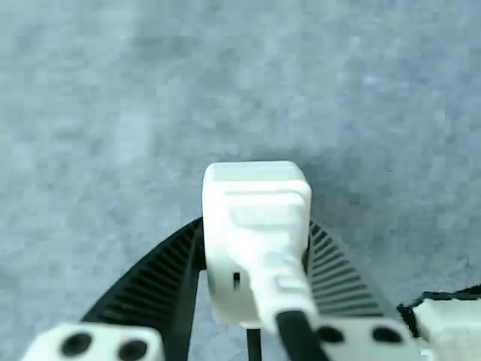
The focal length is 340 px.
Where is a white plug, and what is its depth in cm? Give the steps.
Location: (256, 202)
Edges: (205, 249), (306, 244)
Size in the image = √((306 − 205)² + (249 − 244)²) = 101 px
Actual size ≈ 3.1 cm
Distance = focal length × actual size ÷ size in the image = 340 × 3.1 ÷ 101 = 10.4 cm
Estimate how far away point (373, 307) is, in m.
0.080
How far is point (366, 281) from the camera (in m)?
0.088
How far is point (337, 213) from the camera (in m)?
0.137
